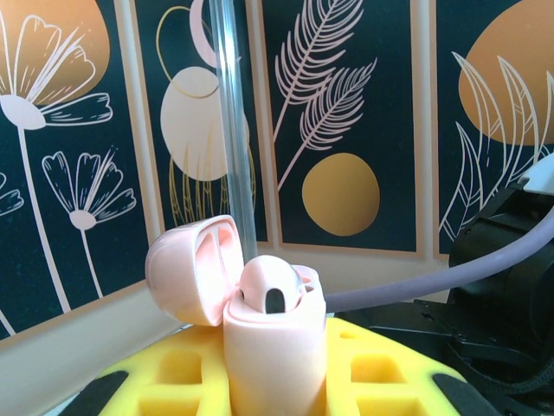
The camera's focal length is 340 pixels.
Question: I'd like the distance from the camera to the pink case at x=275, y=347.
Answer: 0.060m.

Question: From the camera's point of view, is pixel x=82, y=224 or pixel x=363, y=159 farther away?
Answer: Pixel x=363, y=159.

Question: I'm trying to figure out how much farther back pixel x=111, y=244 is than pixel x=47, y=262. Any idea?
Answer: 0.086m.

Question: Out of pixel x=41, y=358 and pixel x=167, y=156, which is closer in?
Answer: Pixel x=41, y=358.

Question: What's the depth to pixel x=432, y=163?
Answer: 0.635m.

